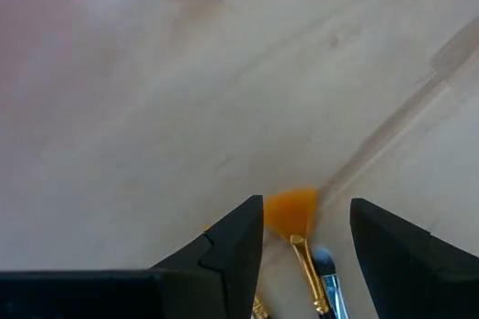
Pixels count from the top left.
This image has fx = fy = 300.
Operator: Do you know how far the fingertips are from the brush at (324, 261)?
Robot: 0.9 in.
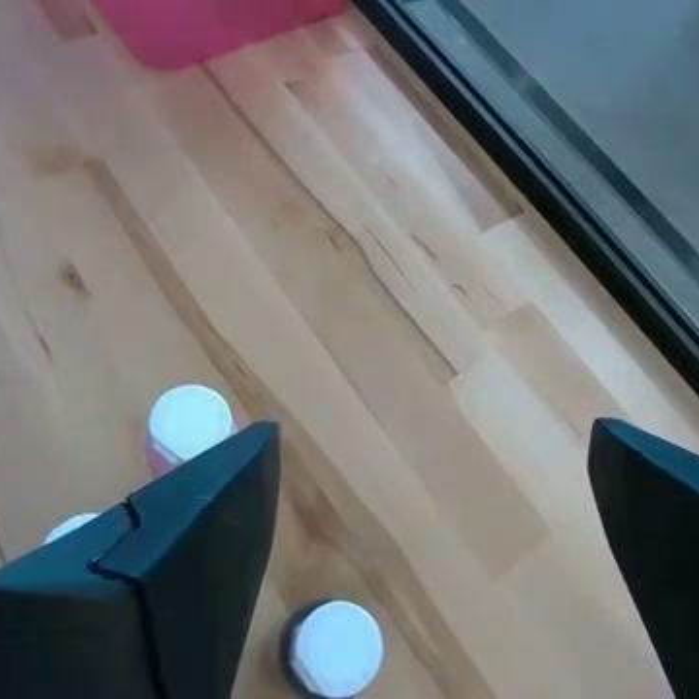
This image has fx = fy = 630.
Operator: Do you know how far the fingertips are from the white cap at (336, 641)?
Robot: 4.4 in.
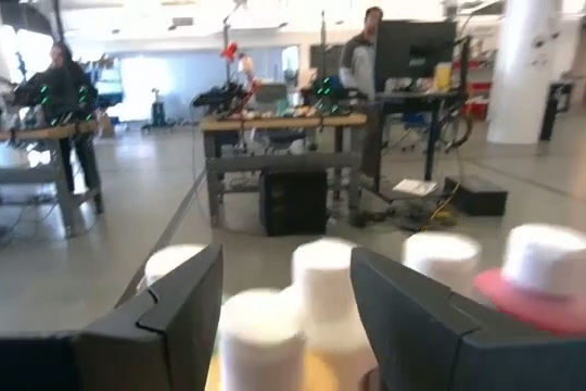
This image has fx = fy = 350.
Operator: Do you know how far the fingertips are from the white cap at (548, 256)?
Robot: 4.6 in.
